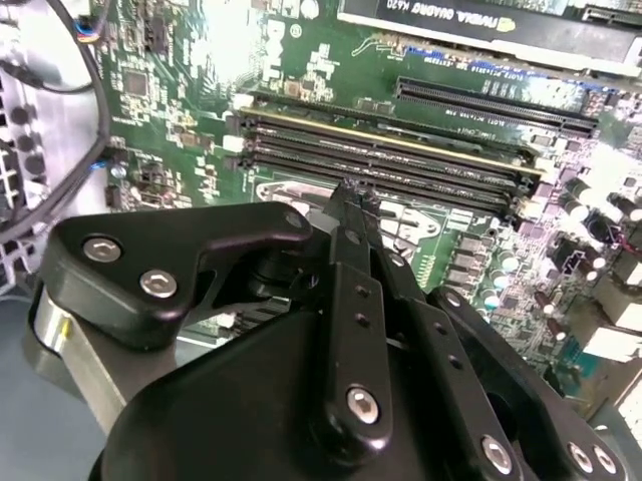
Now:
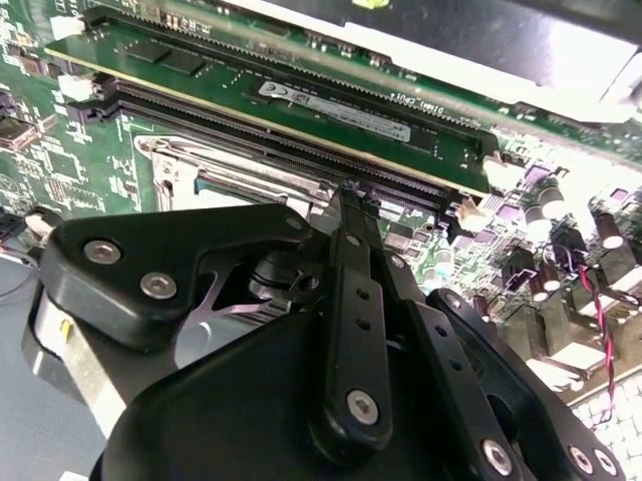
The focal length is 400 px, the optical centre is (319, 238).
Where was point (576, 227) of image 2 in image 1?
[605, 215]
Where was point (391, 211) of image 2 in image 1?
[461, 222]
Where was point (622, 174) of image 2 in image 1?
[628, 166]
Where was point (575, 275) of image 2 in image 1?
[616, 244]
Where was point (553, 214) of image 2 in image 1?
[587, 201]
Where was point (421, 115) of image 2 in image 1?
[482, 139]
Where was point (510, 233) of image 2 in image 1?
[555, 228]
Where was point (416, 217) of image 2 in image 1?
[481, 225]
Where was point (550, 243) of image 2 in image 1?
[588, 230]
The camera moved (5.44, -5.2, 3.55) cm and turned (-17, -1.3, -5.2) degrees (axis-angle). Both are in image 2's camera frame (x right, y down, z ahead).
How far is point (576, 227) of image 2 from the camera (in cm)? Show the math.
In image 1: (605, 215)
Lens distortion: small
With the camera's turn undone = (605, 215) rotated by (17, 1.3, 5.2) degrees = (642, 118)
Disparity in y = 118 − 227 = -109 px
Pixels from centre = 118 − 238 = -120 px
Depth = (focal length × move down − pixels from centre × move ahead) / disparity = (400 × (-5.2) − (-120) × 3.55) / (-109) = (-2080 − (-426)) / (-109) = -1654 / (-109) = 15.2 cm
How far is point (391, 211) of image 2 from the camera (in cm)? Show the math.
In image 1: (461, 222)
Lens distortion: small
With the camera's turn undone = (461, 222) rotated by (17, 1.3, 5.2) degrees = (486, 112)
Disparity in y = 112 − 211 = -99 px
Pixels from centre = 112 − 238 = -126 px
Depth = (focal length × move down − pixels from centre × move ahead) / disparity = (400 × (-5.2) − (-126) × 3.55) / (-99) = (-2080 − (-447.3)) / (-99) = -1632.7 / (-99) = 16.5 cm
